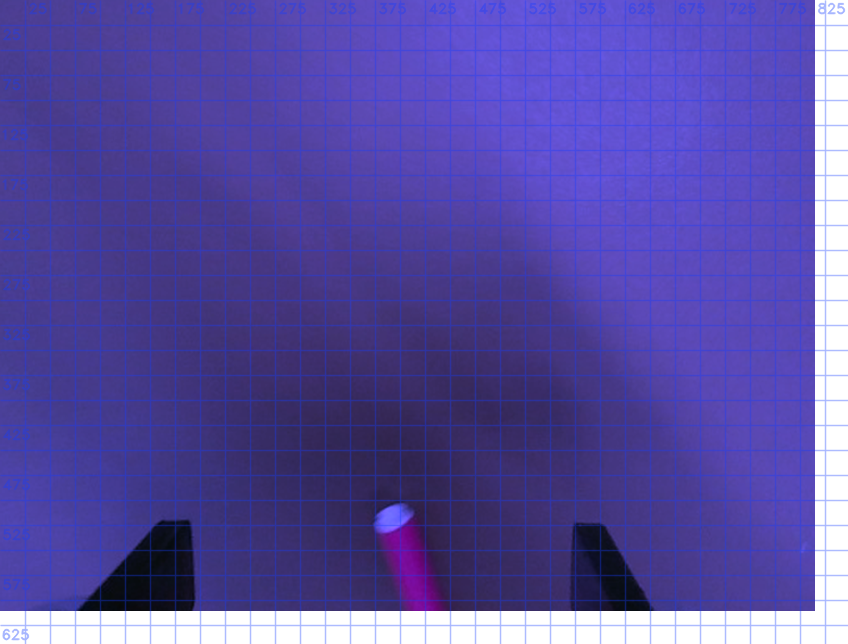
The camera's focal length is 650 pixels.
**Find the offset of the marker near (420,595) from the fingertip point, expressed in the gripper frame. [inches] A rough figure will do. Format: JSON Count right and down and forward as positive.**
{"right_in": 0, "down_in": 3, "forward_in": 5}

